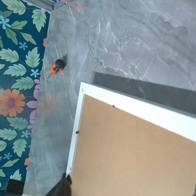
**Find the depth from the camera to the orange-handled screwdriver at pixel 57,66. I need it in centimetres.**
About 43.6 cm from the camera.

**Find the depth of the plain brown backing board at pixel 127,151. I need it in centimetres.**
About 19.4 cm from the camera.

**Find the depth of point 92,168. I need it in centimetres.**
About 26.1 cm from the camera.

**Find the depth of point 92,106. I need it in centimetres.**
About 27.5 cm from the camera.

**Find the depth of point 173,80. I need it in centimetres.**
About 16.3 cm from the camera.

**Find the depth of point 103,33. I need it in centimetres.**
About 30.1 cm from the camera.

